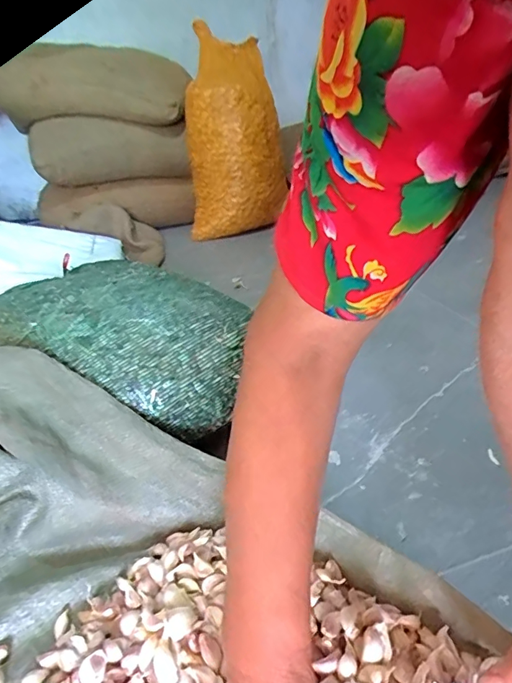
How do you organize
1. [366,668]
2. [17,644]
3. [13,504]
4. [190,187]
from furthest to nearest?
[190,187]
[13,504]
[17,644]
[366,668]

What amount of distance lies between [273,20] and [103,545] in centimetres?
190.2

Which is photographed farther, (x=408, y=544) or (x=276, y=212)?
(x=276, y=212)

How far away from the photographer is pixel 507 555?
1.606 ft

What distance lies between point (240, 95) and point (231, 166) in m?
0.201

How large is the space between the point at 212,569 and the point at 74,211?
0.988m

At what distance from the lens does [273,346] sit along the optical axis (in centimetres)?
34.6

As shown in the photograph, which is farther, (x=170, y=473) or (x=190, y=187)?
(x=190, y=187)

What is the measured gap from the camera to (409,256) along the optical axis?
274 mm

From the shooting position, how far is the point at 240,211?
4.525 feet

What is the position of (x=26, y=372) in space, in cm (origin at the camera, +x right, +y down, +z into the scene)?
(-28.7, 3.8, 58.5)

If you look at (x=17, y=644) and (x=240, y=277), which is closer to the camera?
(x=17, y=644)

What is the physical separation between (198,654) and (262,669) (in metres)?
0.146

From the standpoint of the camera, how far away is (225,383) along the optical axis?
616 mm

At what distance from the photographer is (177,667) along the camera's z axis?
40.1 cm

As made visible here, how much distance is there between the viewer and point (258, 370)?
1.154 feet

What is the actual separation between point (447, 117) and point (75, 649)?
51.0 centimetres

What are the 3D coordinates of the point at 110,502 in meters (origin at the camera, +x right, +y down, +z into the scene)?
(-0.164, 0.180, 0.524)

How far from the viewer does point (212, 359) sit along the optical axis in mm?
609

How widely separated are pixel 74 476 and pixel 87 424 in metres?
0.062

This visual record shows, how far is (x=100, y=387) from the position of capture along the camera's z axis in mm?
575

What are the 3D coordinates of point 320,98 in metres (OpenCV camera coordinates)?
(0.033, -0.125, 0.240)

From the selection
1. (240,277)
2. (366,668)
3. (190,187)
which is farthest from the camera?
(190,187)
